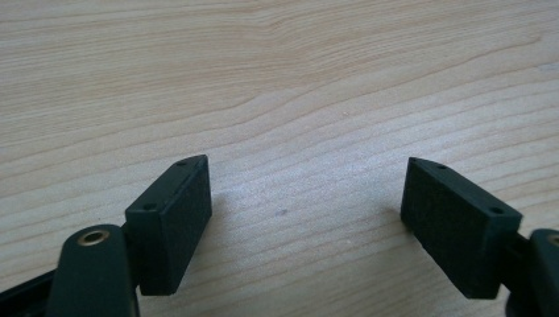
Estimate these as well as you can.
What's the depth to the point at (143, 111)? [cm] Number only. 13.5
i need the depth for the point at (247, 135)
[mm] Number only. 131
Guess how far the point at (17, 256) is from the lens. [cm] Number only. 10.7
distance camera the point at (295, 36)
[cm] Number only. 15.8
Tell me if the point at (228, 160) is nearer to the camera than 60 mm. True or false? False.
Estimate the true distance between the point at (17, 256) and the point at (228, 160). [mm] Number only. 86
